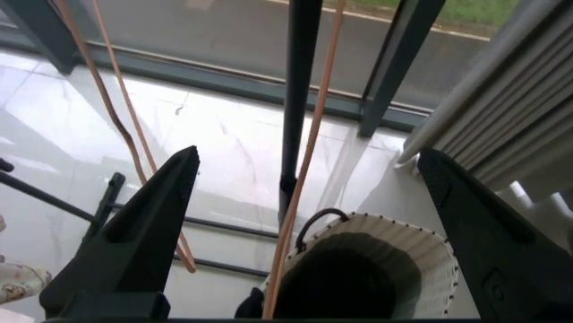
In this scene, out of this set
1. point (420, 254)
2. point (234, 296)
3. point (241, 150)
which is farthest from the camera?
point (241, 150)

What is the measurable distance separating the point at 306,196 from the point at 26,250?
1.10 m

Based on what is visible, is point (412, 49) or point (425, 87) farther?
point (425, 87)

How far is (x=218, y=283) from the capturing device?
42.04 inches

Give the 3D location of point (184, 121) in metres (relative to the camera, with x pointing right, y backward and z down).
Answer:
(-0.467, -1.343, -0.192)

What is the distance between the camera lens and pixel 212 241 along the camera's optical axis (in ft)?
3.71

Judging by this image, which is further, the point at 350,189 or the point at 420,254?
the point at 350,189

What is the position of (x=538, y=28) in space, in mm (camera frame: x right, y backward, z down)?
(598, -676, -318)

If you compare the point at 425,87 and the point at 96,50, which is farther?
the point at 96,50

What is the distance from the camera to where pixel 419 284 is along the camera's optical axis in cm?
79.3

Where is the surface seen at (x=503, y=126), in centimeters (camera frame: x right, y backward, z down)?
(67.1, -88.3, -11.4)

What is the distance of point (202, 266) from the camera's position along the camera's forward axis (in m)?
1.09

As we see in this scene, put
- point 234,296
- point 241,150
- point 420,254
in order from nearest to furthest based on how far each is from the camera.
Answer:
point 420,254, point 234,296, point 241,150

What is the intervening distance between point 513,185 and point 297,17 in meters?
1.42

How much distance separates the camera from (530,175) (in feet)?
3.65

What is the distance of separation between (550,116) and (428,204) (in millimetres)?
528

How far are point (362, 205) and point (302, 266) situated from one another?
1.364ft

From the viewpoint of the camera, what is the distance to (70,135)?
1298 mm

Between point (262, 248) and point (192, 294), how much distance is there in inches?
11.92

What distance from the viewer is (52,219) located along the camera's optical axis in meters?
1.14

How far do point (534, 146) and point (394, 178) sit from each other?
1.600ft

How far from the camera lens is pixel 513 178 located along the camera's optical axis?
108.6 centimetres

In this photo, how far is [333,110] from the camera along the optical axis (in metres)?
1.35
